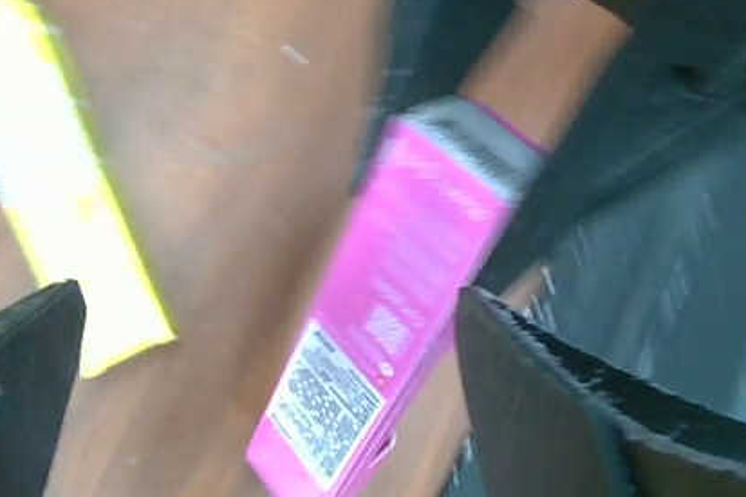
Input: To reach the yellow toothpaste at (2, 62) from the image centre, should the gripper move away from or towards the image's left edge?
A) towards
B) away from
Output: A
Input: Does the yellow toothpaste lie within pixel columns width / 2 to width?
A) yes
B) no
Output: B
